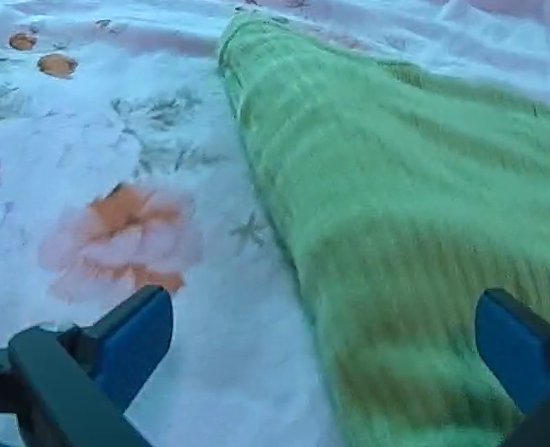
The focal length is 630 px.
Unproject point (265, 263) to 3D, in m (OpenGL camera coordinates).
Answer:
(-0.003, -0.014, -0.216)

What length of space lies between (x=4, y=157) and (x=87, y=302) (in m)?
0.078

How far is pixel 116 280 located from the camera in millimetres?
196

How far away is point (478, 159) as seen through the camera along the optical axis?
23.9 cm

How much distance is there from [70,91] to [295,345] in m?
0.161

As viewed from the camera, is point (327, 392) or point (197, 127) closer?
point (327, 392)

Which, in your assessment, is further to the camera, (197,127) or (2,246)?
(197,127)

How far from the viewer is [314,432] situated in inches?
6.59

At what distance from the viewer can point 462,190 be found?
209 mm

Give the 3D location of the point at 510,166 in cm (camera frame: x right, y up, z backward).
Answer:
(9.5, 2.2, -24.2)

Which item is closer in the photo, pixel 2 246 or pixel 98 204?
pixel 2 246

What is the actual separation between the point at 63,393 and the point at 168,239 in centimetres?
13.3

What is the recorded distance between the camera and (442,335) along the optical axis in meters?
0.164

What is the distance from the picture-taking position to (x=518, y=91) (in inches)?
16.01

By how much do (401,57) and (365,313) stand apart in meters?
0.269

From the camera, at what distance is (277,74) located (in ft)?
0.854

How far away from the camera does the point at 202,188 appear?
24.1 centimetres
